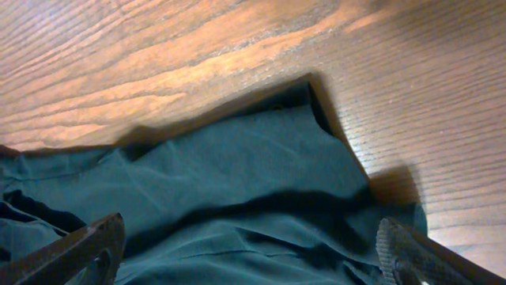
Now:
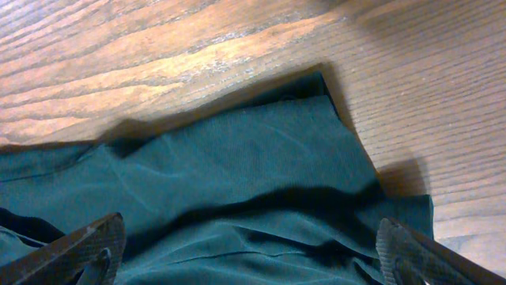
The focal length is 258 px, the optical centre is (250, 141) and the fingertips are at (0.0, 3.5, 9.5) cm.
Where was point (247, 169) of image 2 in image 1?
[243, 173]
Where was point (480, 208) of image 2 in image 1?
[477, 217]
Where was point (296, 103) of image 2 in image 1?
[281, 112]
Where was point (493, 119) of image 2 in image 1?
[487, 126]
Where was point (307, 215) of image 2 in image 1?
[300, 218]
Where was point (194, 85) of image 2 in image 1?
[196, 95]
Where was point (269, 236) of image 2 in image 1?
[266, 237]
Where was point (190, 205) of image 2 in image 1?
[194, 205]
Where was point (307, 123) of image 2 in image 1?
[293, 131]
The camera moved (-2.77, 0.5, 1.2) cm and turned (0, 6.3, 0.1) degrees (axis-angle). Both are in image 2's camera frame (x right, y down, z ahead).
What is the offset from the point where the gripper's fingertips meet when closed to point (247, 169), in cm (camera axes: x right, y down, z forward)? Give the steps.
In image 1: (243, 173)
Lens distortion: small
Without the rotation = (243, 173) rotated by (0, -6.3, -0.1) degrees = (214, 173)
Parallax in x = 214 - 247 = -33 px
Pixels from centre = 214 - 250 = -36 px
Depth = (focal length * move right - pixels from centre * move ahead) / parallax = (258 * (-2.77) - (-36) * 1.2) / (-33) = (-714.66 - (-43.2)) / (-33) = -671.46 / (-33) = 20.3 cm
Right of the camera = (x - centre x) * depth / focal length = (247 - 250) * 20.3 / 258 = -0.2 cm
Down from the camera = (y - centre y) * depth / focal length = (169 - 141) * 20.3 / 258 = 2.2 cm
From the fingertips = (right, down, depth) - fingertips = (-0.2, 2.2, 20.3) - (0.0, 3.5, 9.5) = (-0.2, -1.3, 10.8) cm
Is that point where the fingertips would close? no
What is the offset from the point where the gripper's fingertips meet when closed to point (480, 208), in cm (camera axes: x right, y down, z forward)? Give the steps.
In image 1: (477, 217)
Lens distortion: small
Without the rotation = (477, 217) rotated by (0, -6.3, -0.1) degrees = (431, 210)
Parallax in x = 431 - 480 = -49 px
Pixels from centre = 431 - 250 = 181 px
Depth = (focal length * move right - pixels from centre * move ahead) / parallax = (258 * (-2.77) - 181 * 1.2) / (-49) = (-714.66 - 217.2) / (-49) = -931.86 / (-49) = 19.0 cm
Right of the camera ~ 17.2 cm
Down from the camera ~ 5.0 cm
From the fingertips = (right, down, depth) - fingertips = (17.2, 5.0, 19.0) - (0.0, 3.5, 9.5) = (17.2, 1.5, 9.5) cm
Is that point where the fingertips would close? no
